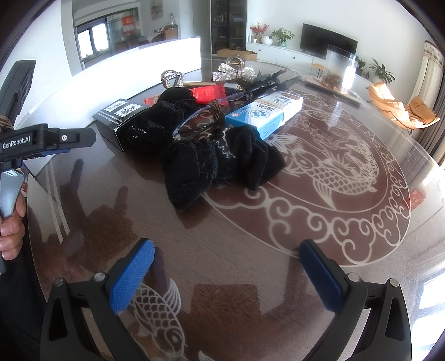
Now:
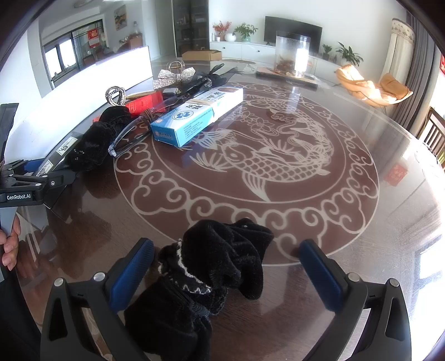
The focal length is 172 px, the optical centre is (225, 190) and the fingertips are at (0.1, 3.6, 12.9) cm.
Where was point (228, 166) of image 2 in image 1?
[300, 172]
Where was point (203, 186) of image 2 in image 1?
[280, 187]
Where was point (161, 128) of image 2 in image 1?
[239, 123]
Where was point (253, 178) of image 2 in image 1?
[322, 186]
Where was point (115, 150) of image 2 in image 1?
[179, 135]
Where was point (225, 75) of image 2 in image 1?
[288, 81]
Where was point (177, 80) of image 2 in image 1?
[238, 76]
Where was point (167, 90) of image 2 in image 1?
[227, 84]
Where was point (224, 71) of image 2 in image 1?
[288, 78]
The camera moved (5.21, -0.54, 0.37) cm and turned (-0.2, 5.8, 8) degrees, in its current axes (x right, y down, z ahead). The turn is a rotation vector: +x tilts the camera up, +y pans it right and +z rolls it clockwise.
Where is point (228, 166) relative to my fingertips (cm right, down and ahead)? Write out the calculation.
Match in image 1: (300, 172)
Lens distortion: too large to triangulate
Estimated depth ≈ 16.3 cm
Right of the camera = (x - centre x) · depth / focal length = (228 - 225) · 16.3 / 172 = 0.3 cm
Down from the camera = (y - centre y) · depth / focal length = (166 - 190) · 16.3 / 172 = -2.3 cm
Offset = (right, down, depth) - fingertips = (0.3, -2.3, 16.3) - (0.1, 3.6, 12.9) = (0.2, -5.9, 3.4) cm
Between the fingers? no
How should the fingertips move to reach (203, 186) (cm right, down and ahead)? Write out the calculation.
Match in image 1: (280, 187)
Lens distortion: small
Corrected for the turn = (280, 187) rotated by (0.2, -5.8, -8) degrees = (260, 180)
Parallax in x = 260 - 203 = 57 px
Pixels from centre = 260 - 225 = 35 px
Depth = (focal length · move right - pixels from centre · move ahead) / parallax = (172 · 5.21 - 35 · 0.37) / 57 = (896.12 - 12.95) / 57 = 883.17 / 57 = 15.5 cm
Right of the camera = (x - centre x) · depth / focal length = (203 - 225) · 15.5 / 172 = -2.0 cm
Down from the camera = (y - centre y) · depth / focal length = (186 - 190) · 15.5 / 172 = -0.4 cm
Offset = (right, down, depth) - fingertips = (-2.0, -0.4, 15.5) - (0.1, 3.6, 12.9) = (-2.1, -4.0, 2.6) cm
Between the fingers? no
